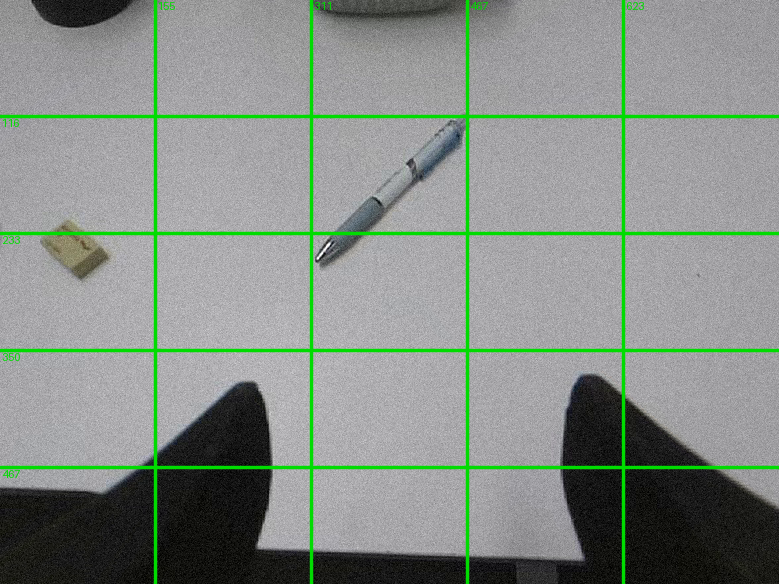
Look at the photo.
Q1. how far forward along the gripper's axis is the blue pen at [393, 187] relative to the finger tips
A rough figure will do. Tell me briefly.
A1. Still 29 cm.

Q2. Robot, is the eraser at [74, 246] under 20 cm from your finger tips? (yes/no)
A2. No.

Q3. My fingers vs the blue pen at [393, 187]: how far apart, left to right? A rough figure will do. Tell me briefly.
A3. 1 cm to the left, more or less.

